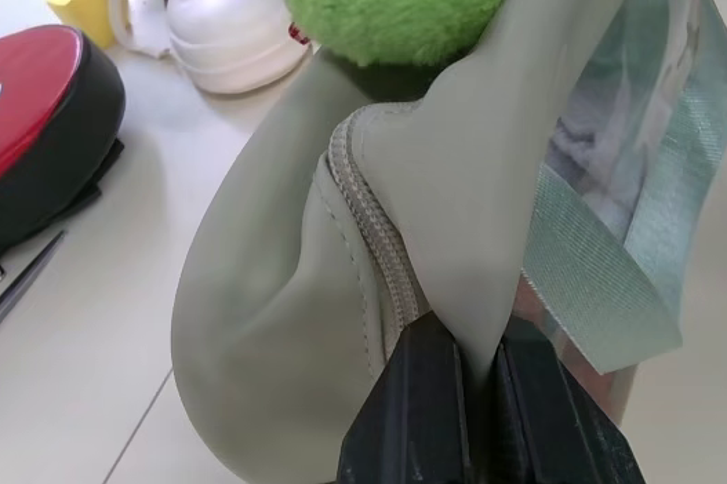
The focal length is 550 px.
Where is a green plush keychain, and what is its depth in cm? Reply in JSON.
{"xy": [380, 10], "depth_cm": 10.5}
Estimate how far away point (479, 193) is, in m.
0.081
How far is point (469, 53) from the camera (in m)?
0.110
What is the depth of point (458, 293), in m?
0.080
